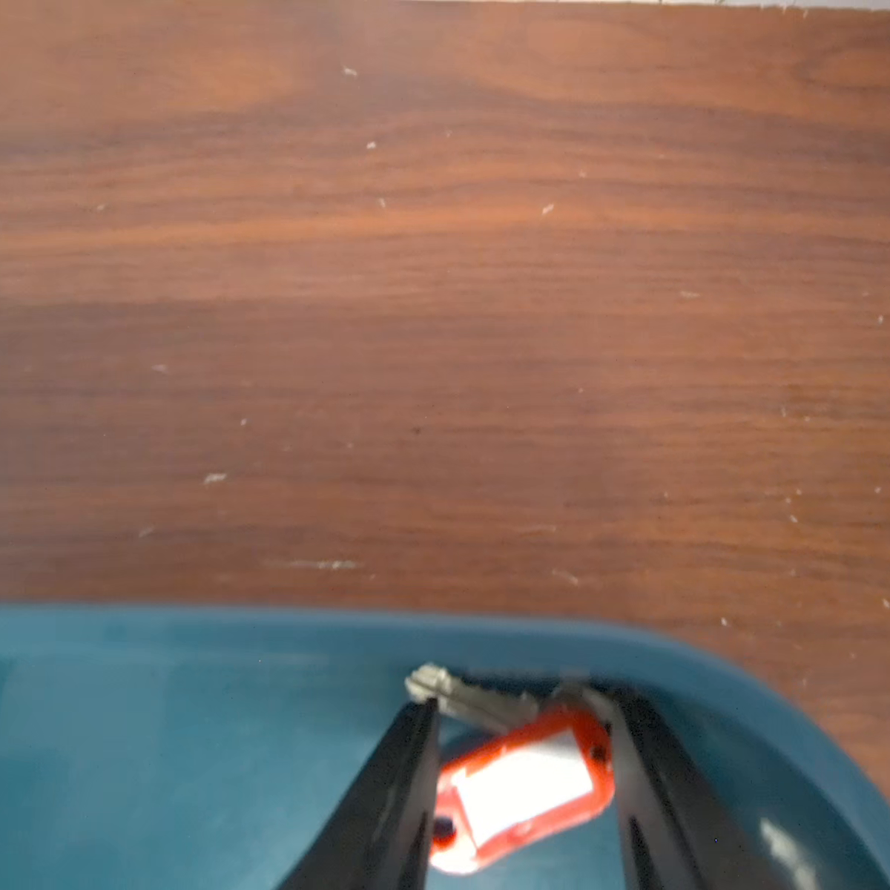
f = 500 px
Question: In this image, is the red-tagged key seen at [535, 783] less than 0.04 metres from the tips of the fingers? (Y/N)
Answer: Y.

